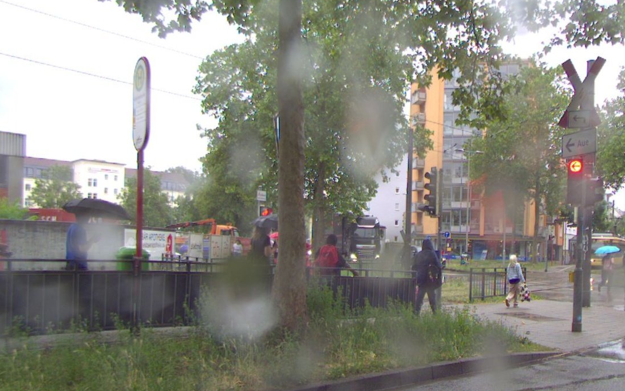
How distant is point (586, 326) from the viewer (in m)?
10.2

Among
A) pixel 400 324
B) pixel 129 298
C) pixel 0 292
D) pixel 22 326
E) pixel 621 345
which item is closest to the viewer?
pixel 22 326

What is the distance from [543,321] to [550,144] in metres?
3.39

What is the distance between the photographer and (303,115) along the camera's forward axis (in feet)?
24.0

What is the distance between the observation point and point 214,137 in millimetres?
27774

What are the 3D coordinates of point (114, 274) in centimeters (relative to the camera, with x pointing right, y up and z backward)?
(-249, -97, -734)

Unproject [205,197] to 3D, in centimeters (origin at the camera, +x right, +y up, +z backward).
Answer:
(-1049, -25, -5713)

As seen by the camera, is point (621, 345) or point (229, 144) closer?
point (621, 345)

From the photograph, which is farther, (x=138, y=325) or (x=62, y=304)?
(x=62, y=304)

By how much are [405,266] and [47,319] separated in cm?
646

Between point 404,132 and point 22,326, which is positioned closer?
point 22,326

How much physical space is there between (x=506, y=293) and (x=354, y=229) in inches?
1231

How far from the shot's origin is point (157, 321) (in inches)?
301

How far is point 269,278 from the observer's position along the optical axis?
278 inches

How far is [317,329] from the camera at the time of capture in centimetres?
705

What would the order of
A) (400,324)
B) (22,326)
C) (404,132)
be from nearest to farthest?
(22,326) → (400,324) → (404,132)

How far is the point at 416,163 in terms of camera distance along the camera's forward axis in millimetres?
73673

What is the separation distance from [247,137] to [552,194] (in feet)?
60.8

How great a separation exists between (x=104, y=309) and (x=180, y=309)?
3.14ft

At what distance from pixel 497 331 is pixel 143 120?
233 inches

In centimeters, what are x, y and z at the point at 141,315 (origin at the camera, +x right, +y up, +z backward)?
(-224, -152, -751)

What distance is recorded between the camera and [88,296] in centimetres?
713

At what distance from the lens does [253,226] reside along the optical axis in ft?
31.5
